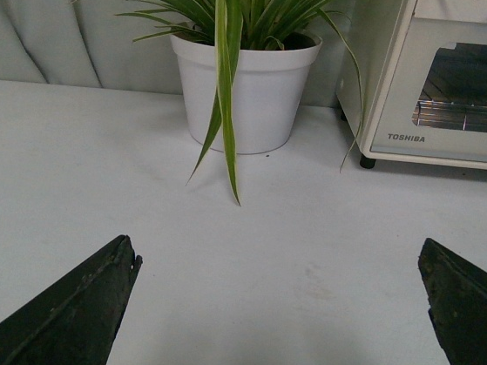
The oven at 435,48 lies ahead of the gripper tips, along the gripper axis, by 26.0cm.
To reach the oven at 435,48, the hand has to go right.
